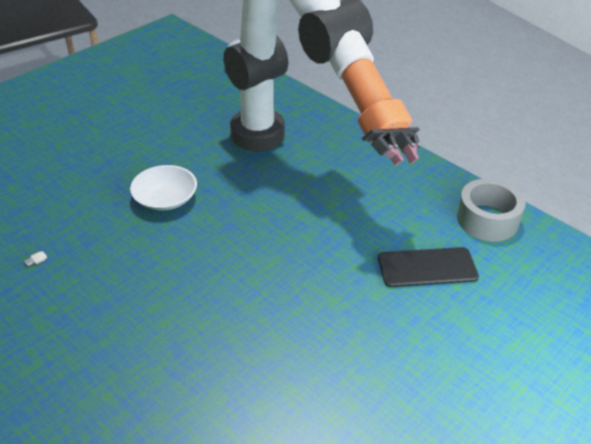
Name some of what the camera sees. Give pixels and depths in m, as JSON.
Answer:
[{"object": "phone", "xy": [428, 266], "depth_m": 1.090}]

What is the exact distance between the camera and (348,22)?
104.9cm

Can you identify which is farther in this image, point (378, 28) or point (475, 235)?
point (378, 28)

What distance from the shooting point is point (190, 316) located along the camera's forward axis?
1020 millimetres

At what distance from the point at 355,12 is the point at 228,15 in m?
2.73

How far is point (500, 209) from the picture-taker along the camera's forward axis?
1201mm

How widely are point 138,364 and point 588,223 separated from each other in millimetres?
2005

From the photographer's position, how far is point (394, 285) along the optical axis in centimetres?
106.4

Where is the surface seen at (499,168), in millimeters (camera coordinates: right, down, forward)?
(791, -206, 2729)

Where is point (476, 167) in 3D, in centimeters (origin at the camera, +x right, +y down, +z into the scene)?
(70.5, -21.0, 273.1)

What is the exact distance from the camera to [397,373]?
0.95 m

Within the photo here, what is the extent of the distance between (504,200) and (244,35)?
0.52 meters

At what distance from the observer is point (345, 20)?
3.434 feet

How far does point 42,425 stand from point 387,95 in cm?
64.8

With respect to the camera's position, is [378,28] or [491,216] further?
[378,28]

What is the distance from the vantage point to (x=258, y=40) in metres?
1.17

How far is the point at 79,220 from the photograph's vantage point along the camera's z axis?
1167mm

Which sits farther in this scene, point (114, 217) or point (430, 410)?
point (114, 217)
